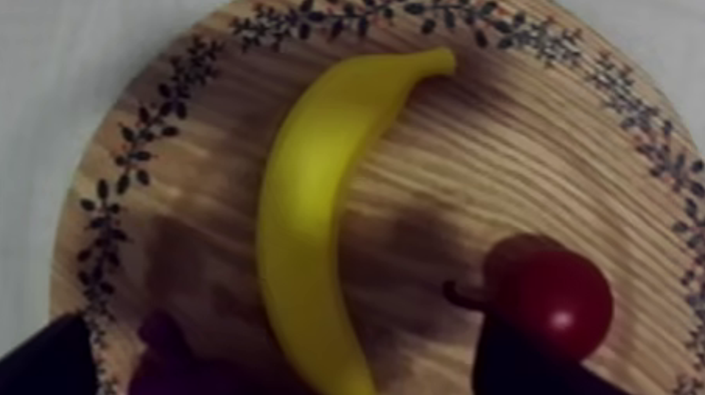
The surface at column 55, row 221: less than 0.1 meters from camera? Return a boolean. false
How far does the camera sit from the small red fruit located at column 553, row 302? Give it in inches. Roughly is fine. 8
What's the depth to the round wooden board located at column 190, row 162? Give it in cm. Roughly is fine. 25
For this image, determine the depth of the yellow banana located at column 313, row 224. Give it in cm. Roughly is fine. 22
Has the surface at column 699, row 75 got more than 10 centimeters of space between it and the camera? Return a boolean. true
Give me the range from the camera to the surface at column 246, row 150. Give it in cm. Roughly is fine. 25
